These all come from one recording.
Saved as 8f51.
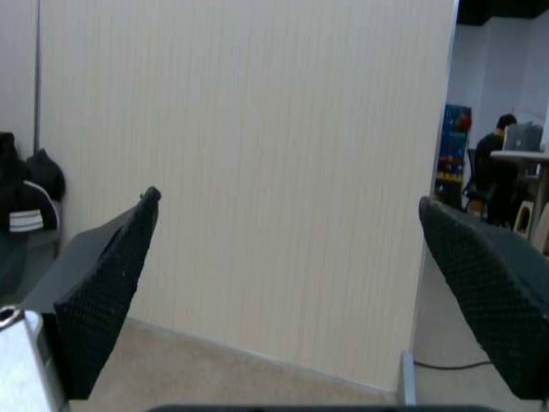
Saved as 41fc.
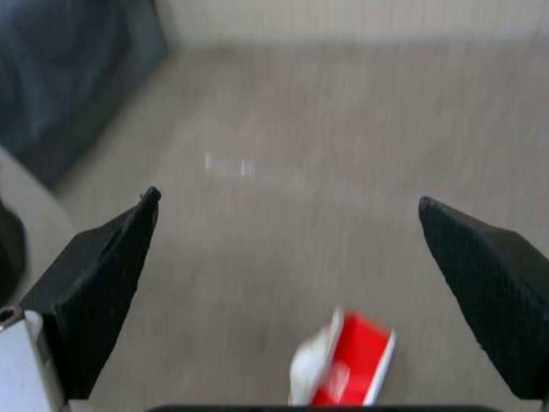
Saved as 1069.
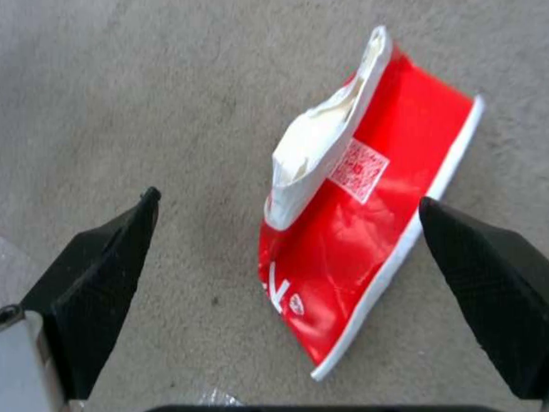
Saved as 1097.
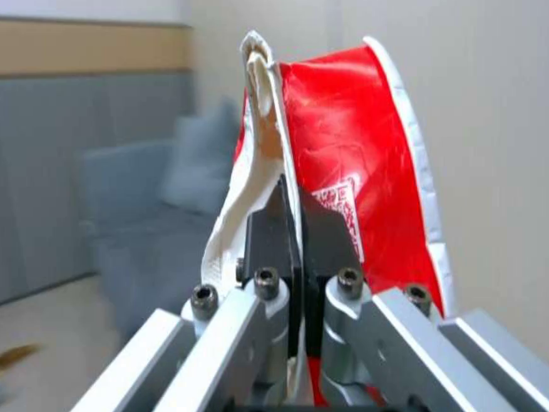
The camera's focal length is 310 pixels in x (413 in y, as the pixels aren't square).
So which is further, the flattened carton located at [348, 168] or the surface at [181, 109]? The surface at [181, 109] is further.
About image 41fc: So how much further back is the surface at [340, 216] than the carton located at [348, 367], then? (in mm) Something like 165 mm.
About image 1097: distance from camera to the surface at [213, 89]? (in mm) It's roughly 1891 mm from the lens.
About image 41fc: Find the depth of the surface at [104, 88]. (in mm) That's 822 mm.
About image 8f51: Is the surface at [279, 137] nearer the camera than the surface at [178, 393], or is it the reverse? Closer: the surface at [178, 393]
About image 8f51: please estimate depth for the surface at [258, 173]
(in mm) Looks like 957 mm.
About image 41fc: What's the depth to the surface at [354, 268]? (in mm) 470 mm.
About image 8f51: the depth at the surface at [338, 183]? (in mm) Close to 921 mm.
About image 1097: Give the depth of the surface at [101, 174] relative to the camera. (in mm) 1488 mm.
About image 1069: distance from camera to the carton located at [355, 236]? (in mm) Its depth is about 153 mm.
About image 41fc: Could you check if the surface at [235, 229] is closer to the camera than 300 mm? No.
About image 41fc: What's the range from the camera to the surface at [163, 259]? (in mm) It's about 566 mm away.
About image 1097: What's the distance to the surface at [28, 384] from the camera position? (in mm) It's 1008 mm away.
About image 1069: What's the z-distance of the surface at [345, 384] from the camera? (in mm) The surface at [345, 384] sits about 160 mm away.
